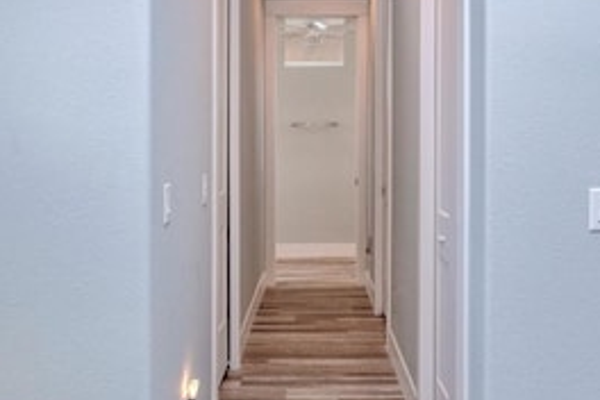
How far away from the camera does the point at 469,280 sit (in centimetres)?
286

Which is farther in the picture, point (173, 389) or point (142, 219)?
point (173, 389)

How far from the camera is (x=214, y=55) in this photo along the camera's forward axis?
4.79 meters

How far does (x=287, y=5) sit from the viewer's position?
344 inches

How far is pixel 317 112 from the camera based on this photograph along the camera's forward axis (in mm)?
12266

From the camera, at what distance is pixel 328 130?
40.2ft

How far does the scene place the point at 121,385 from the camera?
2802 millimetres

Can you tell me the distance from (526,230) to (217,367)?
2.48m

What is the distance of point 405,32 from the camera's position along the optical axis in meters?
5.30

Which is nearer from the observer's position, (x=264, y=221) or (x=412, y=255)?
(x=412, y=255)

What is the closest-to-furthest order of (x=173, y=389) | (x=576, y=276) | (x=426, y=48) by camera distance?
1. (x=576, y=276)
2. (x=173, y=389)
3. (x=426, y=48)

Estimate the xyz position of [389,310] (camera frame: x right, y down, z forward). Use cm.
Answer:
(51, 63, 648)

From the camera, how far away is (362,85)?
9.32 meters

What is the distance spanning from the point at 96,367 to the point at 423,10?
2.32 m

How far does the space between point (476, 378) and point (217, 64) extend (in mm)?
2631

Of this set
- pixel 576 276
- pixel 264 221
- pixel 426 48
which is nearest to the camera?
pixel 576 276

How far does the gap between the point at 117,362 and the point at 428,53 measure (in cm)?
217

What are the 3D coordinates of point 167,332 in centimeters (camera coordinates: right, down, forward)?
(-35, 36, 315)

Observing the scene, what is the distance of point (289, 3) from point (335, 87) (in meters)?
3.56

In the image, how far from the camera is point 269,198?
926 centimetres

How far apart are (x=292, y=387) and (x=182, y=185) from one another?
224 centimetres

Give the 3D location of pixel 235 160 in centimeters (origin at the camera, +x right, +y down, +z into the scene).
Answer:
(-34, -21, 631)

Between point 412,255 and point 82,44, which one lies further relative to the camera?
point 412,255
